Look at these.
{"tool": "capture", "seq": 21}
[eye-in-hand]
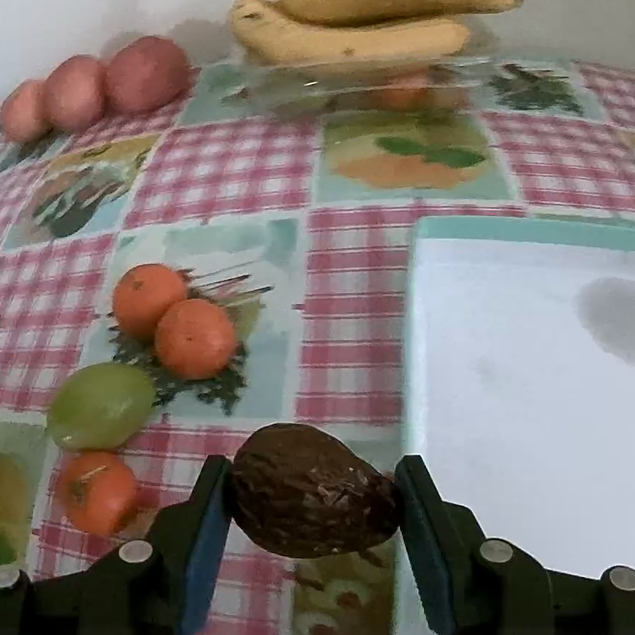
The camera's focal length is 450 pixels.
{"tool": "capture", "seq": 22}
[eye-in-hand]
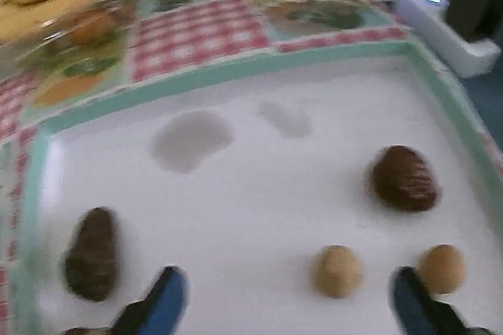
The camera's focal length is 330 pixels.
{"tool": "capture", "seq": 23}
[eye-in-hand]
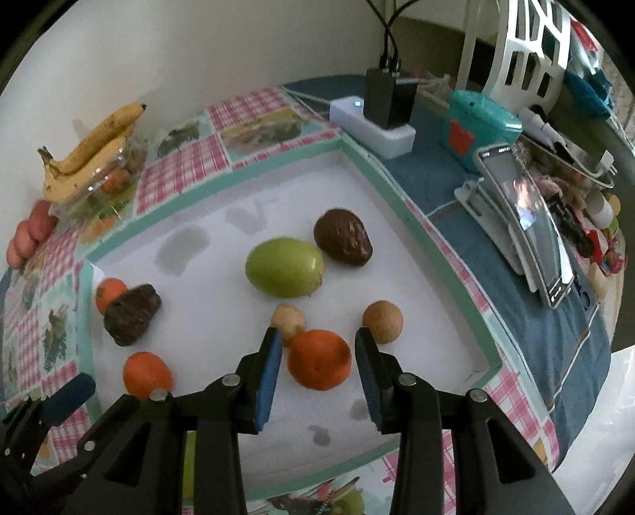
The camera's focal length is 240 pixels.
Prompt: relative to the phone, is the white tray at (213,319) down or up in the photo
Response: Down.

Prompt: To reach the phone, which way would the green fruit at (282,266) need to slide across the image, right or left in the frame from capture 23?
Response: Right.

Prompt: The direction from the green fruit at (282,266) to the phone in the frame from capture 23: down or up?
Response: Up.

